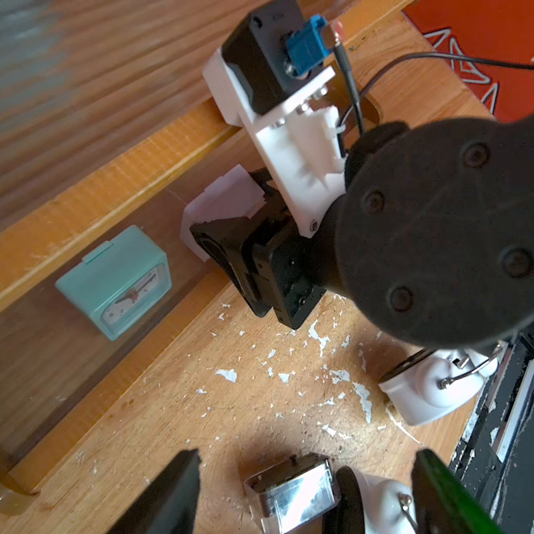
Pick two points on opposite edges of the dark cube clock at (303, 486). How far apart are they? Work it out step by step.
True span ≈ 6.2 cm
Edge pixels: (252, 513), (332, 472)
Span in the image = √((332 − 252)² + (513 − 472)²) = 90 px
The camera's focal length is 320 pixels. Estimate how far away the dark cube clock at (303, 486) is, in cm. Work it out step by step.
Depth = focal length × true span / span in the image = 320 × 6.2 / 90 = 22.0 cm
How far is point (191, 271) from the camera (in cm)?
30.1
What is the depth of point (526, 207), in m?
0.077
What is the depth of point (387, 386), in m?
0.292
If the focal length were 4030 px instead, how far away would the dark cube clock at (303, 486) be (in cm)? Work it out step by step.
Depth = focal length × true span / span in the image = 4030 × 6.2 / 90 = 277.6 cm
